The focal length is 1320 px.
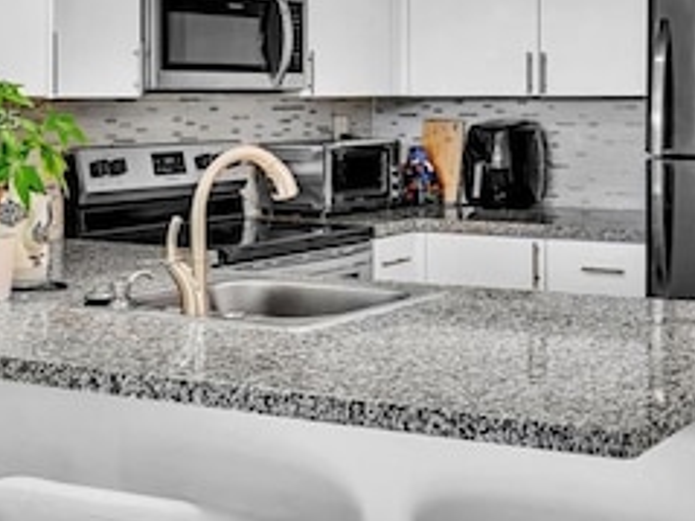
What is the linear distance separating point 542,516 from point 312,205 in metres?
2.57

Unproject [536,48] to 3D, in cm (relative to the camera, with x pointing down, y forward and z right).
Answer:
(-75, 458, 66)

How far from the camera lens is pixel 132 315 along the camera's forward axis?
274cm

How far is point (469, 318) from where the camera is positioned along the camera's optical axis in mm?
2602

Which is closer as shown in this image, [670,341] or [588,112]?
[670,341]

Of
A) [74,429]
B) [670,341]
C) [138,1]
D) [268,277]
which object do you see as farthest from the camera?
[138,1]

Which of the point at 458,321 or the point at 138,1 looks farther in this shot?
the point at 138,1

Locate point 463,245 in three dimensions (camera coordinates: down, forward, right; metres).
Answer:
(-0.05, 4.45, 0.39)

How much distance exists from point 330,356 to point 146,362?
0.30 m

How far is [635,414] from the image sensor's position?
179cm

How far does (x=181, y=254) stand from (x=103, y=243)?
822 millimetres

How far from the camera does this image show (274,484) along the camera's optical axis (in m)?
2.45

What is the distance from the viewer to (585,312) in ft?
8.59

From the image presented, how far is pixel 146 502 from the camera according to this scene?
2.06 metres

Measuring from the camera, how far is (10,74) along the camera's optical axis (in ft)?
10.5

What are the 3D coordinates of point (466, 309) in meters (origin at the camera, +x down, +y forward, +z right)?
(0.10, 2.70, 0.24)

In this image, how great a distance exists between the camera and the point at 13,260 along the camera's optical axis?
3.00 meters

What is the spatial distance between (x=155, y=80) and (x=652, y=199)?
1513mm

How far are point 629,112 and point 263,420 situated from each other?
8.90 ft

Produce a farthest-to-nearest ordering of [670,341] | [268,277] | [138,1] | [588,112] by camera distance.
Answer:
[588,112] > [138,1] > [268,277] > [670,341]

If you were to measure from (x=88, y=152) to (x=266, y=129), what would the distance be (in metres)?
0.86

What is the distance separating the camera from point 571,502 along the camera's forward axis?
7.00 ft
